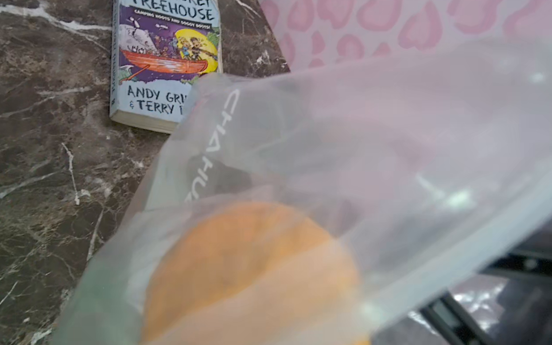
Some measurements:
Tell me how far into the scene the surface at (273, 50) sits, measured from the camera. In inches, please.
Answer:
21.4
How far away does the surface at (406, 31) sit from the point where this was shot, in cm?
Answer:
51.9
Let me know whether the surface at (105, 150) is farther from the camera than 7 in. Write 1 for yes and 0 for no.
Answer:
1
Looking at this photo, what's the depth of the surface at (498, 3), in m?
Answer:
0.451
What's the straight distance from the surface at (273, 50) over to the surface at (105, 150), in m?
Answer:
0.363
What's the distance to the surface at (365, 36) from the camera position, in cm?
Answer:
55.3
